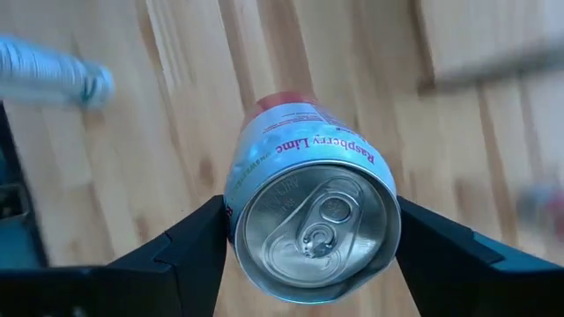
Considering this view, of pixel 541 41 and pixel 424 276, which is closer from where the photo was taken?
pixel 424 276

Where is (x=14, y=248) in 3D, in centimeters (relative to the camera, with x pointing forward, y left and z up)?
(38.2, 36.8, -12.0)

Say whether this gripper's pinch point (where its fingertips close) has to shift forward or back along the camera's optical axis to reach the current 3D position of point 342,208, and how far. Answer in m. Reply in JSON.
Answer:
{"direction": "back", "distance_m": 0.022}

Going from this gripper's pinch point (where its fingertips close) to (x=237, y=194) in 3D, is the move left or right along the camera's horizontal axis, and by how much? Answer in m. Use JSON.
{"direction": "left", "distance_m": 0.026}

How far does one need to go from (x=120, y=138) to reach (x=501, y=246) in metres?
0.406

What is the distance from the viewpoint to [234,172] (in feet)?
0.303

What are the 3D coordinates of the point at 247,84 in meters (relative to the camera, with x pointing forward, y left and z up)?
(0.346, 0.049, 0.090)

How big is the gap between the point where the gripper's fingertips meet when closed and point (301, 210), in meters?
0.025

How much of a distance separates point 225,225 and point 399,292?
336mm

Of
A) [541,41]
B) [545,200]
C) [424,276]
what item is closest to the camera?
[424,276]

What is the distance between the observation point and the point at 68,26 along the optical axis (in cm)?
36.1

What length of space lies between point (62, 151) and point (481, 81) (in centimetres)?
52.8

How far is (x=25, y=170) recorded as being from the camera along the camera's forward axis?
0.384 m

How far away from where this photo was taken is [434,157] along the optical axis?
332 millimetres

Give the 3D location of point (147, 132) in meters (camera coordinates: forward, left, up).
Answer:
(0.364, 0.179, 0.035)

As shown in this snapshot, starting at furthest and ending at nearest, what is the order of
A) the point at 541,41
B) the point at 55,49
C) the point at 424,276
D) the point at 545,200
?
1. the point at 55,49
2. the point at 545,200
3. the point at 541,41
4. the point at 424,276

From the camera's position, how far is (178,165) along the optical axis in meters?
0.364

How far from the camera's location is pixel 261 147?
0.089m

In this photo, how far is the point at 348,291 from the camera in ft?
0.311

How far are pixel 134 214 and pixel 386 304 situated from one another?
0.344 meters

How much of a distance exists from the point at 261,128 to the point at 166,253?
5.2 cm

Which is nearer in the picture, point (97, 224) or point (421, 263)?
point (421, 263)

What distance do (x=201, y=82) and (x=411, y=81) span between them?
250 millimetres

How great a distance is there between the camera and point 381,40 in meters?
0.326

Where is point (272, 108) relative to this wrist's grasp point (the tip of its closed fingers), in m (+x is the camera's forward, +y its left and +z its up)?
(0.001, 0.016, 0.038)

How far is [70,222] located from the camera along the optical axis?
0.387m

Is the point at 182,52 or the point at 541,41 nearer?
the point at 541,41
